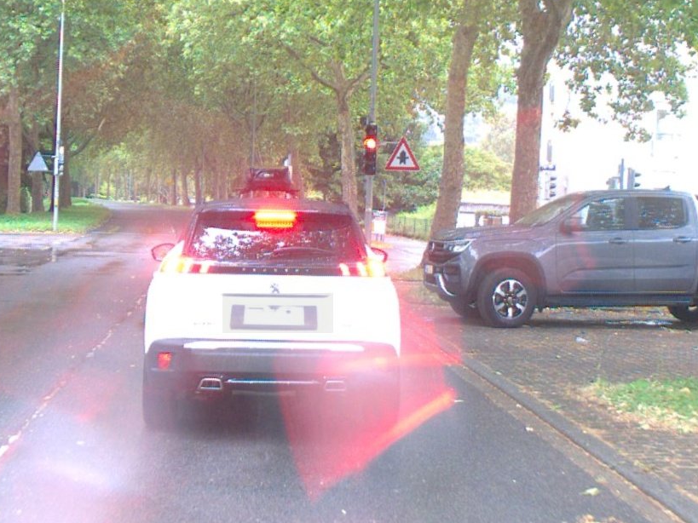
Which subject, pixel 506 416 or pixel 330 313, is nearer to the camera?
pixel 330 313

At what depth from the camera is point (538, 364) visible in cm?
1376

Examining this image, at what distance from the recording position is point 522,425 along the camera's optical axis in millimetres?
9853

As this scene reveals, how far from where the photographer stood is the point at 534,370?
13235mm

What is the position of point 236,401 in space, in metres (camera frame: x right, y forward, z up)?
(-0.73, 8.90, -0.86)

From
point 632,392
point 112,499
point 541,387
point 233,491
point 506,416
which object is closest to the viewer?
point 112,499

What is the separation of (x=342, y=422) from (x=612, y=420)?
2237 millimetres

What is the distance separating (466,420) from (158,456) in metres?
2.06

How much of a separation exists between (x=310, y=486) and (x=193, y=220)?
5.94 feet

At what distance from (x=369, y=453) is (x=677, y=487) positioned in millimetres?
2074

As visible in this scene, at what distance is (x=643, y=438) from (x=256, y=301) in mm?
2750

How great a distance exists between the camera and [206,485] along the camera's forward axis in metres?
8.69

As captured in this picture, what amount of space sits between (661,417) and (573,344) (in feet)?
19.7

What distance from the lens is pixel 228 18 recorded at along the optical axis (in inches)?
2175

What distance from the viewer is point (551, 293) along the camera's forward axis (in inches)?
728

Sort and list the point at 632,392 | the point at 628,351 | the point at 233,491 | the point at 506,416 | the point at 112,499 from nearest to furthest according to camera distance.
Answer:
the point at 112,499 → the point at 233,491 → the point at 506,416 → the point at 632,392 → the point at 628,351

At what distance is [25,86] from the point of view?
222ft

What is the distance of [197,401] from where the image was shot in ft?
29.1

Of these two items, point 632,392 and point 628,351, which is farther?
point 628,351

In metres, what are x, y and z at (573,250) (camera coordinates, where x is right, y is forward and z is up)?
(2.99, 18.42, 0.14)

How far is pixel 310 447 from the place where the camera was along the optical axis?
8.86 meters

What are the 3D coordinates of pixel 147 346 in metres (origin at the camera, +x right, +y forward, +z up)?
(-1.31, 8.95, -0.53)

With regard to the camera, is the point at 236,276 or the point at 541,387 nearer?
the point at 236,276
